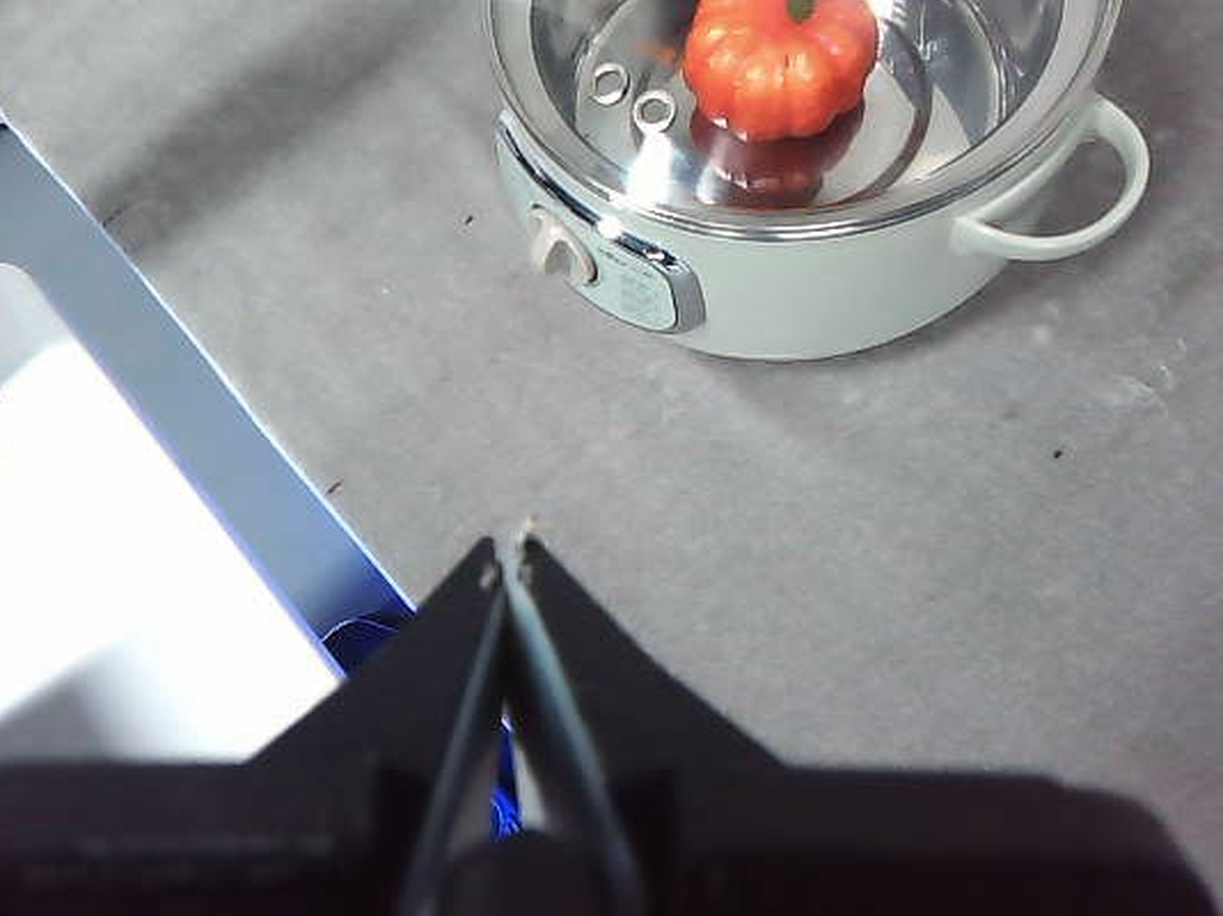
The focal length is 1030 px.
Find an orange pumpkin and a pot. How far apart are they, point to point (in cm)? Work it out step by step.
Orange pumpkin: at (782, 53), depth ≈ 42.6 cm
Pot: at (837, 275), depth ≈ 38.7 cm
Difference in the image plane ≈ 9.5 cm
Depth difference = 42.6 − 38.7 = 3.9 cm
Distance = √(difference in the image plane² + depth difference²) = √(9.5² + 3.9²) = 10.3 cm
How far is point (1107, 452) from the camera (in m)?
0.443
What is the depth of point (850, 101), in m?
0.442
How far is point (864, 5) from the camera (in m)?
0.432
